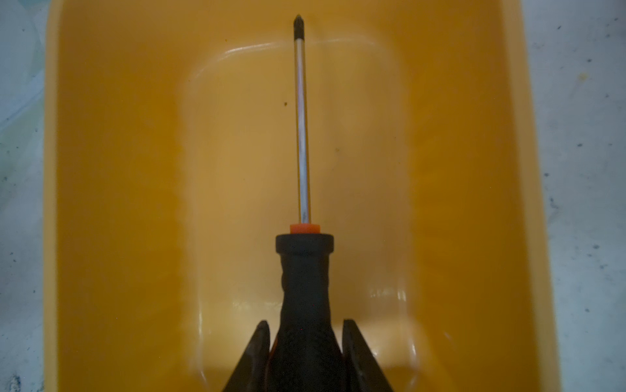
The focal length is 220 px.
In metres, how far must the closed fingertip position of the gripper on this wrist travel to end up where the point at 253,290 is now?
0.05

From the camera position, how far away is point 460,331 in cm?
9.4

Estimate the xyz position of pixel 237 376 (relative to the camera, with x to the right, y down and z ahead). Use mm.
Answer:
(-20, 46, 63)

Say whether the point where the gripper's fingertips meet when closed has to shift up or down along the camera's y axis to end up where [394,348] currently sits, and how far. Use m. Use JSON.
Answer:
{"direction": "down", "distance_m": 0.026}

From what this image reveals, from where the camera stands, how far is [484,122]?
7.5 centimetres

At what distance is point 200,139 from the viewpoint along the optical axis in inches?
5.49

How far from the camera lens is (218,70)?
13.9 centimetres

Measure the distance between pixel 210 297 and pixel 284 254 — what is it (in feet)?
0.26

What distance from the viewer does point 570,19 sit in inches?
4.88

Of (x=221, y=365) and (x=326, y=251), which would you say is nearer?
(x=326, y=251)

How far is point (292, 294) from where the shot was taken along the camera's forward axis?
0.272ft

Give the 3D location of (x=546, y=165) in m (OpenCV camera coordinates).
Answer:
(0.133, -0.021, 0.122)

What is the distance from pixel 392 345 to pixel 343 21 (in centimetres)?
17.5

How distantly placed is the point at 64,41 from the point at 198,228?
9.3 cm

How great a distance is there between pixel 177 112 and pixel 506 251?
17.0 centimetres

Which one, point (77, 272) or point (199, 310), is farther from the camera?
point (199, 310)

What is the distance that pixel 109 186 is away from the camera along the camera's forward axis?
0.315ft

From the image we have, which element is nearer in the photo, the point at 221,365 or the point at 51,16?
the point at 51,16

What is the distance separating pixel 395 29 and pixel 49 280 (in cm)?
18.3

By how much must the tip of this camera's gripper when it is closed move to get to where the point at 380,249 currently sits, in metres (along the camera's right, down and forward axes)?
(0.044, -0.026, 0.034)

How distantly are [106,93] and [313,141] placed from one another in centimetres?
10.0

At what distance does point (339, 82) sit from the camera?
0.13 meters

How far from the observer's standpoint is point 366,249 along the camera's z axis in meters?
0.13

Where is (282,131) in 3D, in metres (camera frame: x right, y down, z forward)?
(-0.015, -0.042, 0.136)

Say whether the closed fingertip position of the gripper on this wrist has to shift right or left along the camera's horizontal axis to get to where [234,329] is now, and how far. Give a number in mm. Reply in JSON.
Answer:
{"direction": "left", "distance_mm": 44}
